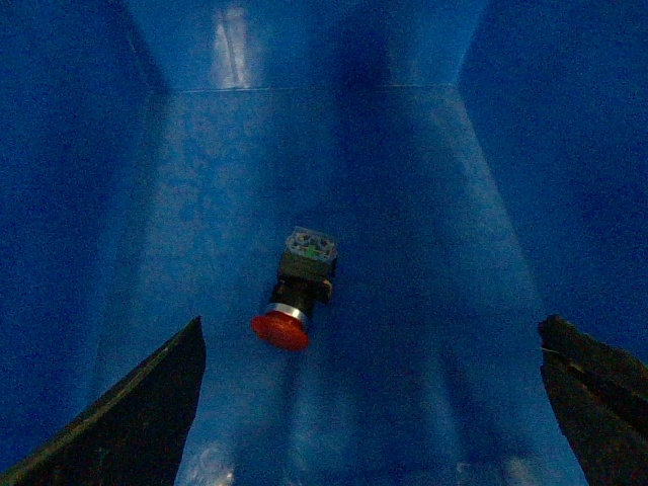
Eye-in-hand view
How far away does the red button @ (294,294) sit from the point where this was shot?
0.258 m.

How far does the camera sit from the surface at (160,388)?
0.080 m.

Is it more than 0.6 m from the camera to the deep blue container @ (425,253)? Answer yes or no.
No.

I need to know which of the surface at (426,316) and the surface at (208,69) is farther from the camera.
The surface at (208,69).

